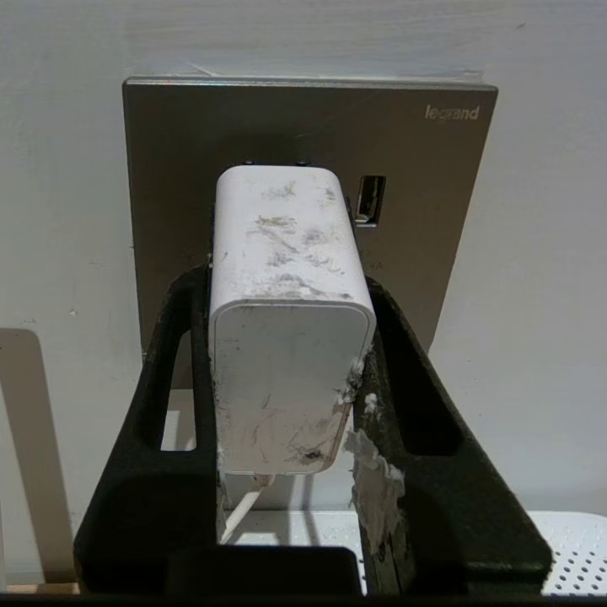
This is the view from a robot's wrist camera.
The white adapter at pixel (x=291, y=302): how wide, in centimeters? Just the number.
2.9
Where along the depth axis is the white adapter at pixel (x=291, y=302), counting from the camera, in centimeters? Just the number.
9.6
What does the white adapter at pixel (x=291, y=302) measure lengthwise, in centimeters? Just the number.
6.9
